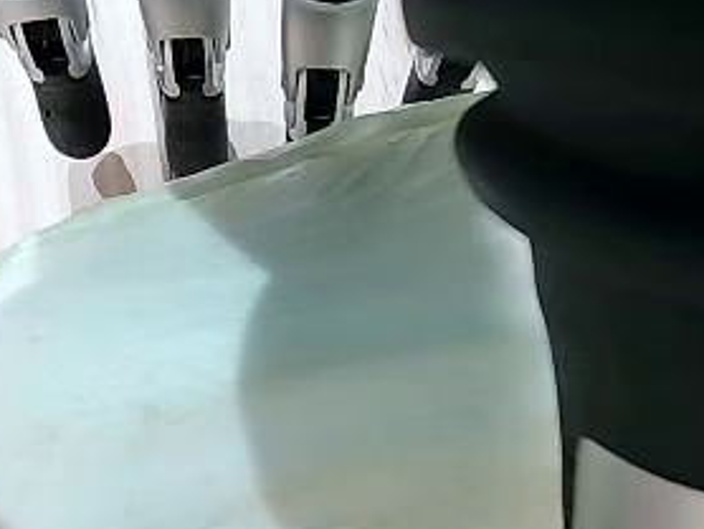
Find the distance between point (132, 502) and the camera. 92 mm
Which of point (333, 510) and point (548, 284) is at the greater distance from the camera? Point (333, 510)
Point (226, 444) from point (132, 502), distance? 14 mm
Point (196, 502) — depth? 93 mm
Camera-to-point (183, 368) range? 94 mm
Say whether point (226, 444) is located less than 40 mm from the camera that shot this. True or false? False
